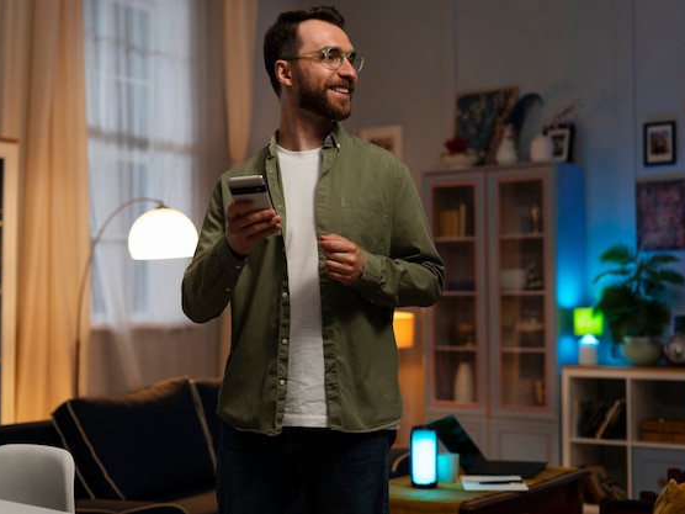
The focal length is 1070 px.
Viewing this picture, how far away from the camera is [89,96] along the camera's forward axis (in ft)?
18.8

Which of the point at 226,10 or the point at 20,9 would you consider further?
the point at 226,10

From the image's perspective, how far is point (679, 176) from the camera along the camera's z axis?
19.8 feet

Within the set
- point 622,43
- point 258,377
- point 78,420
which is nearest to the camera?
point 258,377

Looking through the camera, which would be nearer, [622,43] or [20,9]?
[20,9]

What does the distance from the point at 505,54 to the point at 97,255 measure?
2.81 meters

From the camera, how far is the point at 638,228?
616cm

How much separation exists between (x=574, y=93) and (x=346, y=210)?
4736 millimetres

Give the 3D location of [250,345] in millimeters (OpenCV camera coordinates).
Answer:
(-168, 162, 1963)

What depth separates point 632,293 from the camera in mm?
5958

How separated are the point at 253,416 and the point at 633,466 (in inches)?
166

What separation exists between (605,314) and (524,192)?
85 centimetres

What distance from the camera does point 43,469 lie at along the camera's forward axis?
247 cm

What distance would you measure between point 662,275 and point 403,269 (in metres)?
4.24

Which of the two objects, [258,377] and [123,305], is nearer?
[258,377]

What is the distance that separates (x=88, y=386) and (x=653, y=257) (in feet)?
10.4

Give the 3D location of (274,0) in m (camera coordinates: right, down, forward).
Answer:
(-0.46, -1.74, 7.28)

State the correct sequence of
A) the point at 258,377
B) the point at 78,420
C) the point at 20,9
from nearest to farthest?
the point at 258,377 < the point at 78,420 < the point at 20,9

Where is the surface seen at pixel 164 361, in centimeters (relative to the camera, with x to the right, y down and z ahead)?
(-103, 61, 622)

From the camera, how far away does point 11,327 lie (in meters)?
4.57

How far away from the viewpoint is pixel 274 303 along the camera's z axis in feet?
6.40

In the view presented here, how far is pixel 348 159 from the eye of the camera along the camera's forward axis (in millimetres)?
2025

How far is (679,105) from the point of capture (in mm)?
6069
